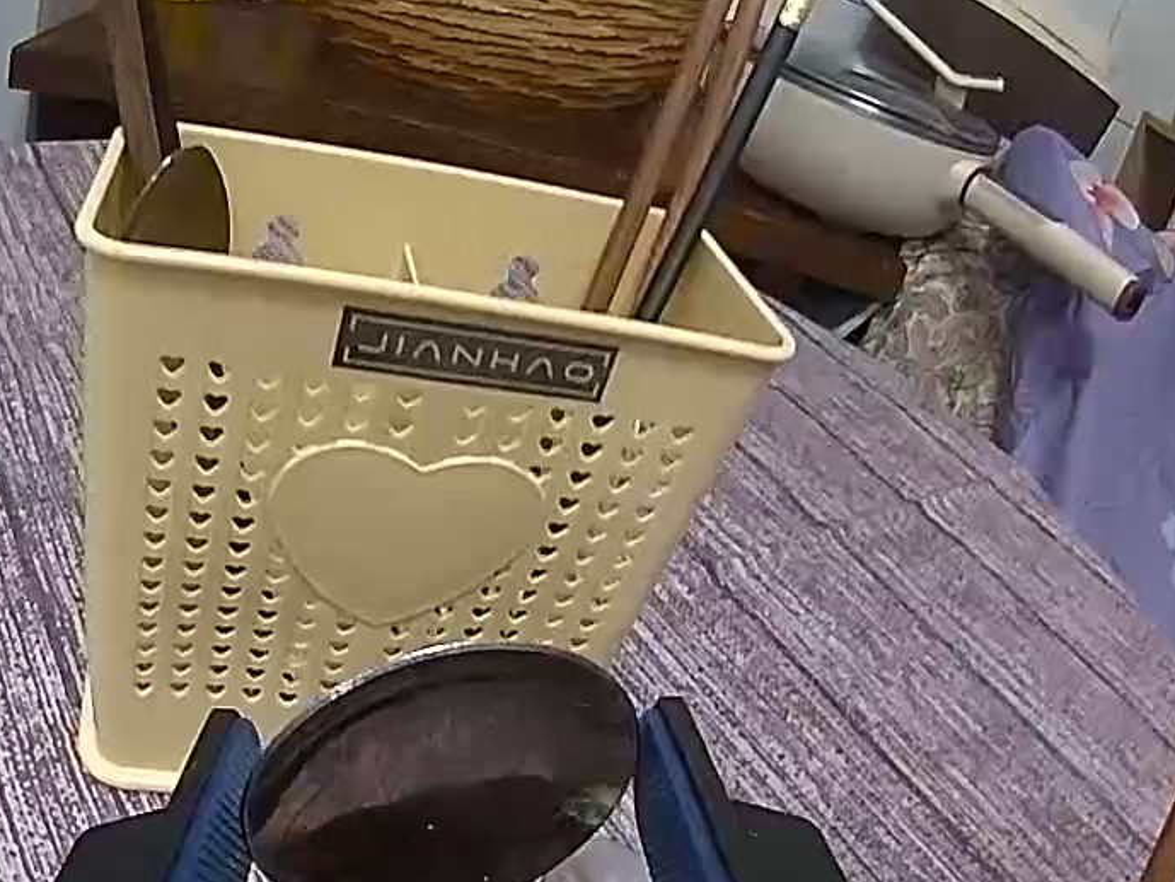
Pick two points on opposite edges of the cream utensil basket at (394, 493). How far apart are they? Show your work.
Physical size ≈ 13.0 cm
Edges: (84, 458), (722, 454)
Apparent size = √((722 − 84)² + (458 − 454)²) = 638 px
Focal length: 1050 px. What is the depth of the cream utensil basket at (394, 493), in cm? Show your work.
Distance from the camera = focal length × physical size ÷ apparent size = 1050 × 13.0 ÷ 638 = 21.4 cm
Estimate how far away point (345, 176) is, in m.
0.237
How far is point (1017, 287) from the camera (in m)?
0.814
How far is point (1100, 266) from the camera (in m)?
0.693
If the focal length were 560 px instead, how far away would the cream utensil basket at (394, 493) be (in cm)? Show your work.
Distance from the camera = focal length × physical size ÷ apparent size = 560 × 13.0 ÷ 638 = 11.4 cm
